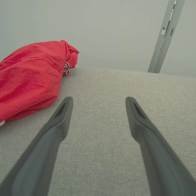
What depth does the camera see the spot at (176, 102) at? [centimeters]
approximately 34 cm
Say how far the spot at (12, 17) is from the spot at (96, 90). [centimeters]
approximately 68 cm
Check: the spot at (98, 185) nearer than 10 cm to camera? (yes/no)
no
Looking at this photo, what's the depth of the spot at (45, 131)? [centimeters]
approximately 7 cm
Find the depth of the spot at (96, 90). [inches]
approximately 14 in
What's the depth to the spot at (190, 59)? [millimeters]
approximately 768 mm
